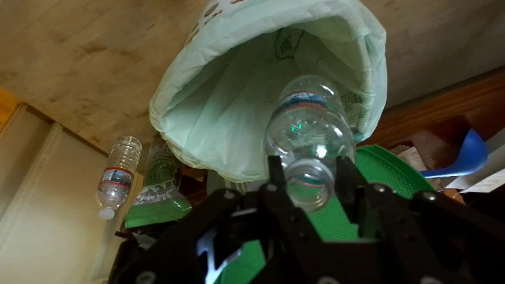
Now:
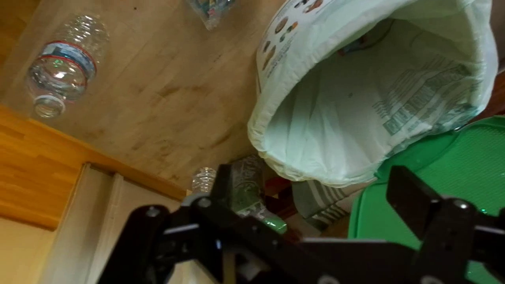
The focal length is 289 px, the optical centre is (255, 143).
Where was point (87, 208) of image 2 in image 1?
[13, 153]
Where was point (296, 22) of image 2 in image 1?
[221, 10]
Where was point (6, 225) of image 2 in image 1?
out of view
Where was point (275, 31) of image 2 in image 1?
[205, 14]
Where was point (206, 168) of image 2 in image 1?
[131, 136]
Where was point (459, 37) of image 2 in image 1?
[354, 65]
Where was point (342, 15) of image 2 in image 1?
[246, 15]
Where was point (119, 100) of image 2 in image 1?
[36, 45]
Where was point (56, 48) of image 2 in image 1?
out of view
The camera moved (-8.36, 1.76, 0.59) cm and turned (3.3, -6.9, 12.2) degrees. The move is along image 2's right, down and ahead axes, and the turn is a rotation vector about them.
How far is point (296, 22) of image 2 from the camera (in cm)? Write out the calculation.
In image 1: (221, 10)
Lens distortion: small
With the camera's turn undone = (221, 10) rotated by (-3.3, 6.9, -12.2) degrees = (232, 37)
Shift in x = 232 - 296 = -64 px
Pixels from centre = 232 - 255 = -23 px
Depth = (focal length · move right - pixels from centre · move ahead) / shift = (289 · (-8.36) - (-23) · 0.59) / (-64) = (-2416.04 - (-13.57)) / (-64) = -2402.47 / (-64) = 37.5 cm
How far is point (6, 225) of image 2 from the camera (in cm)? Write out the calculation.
In image 1: out of view, so can't triangulate
Depth by eye ≈ 223.9 cm
